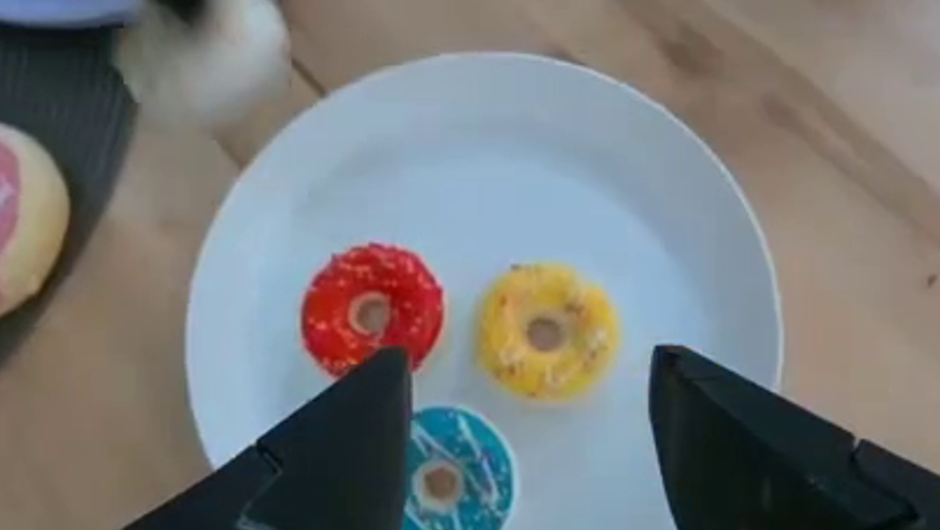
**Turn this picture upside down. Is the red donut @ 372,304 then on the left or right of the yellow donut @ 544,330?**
Right.

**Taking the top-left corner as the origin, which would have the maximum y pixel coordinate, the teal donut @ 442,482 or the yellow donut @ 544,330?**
The teal donut.

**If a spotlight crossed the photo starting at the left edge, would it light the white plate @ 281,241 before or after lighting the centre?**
Before.

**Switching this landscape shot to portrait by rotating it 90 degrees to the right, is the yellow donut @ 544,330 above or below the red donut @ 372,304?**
Below.

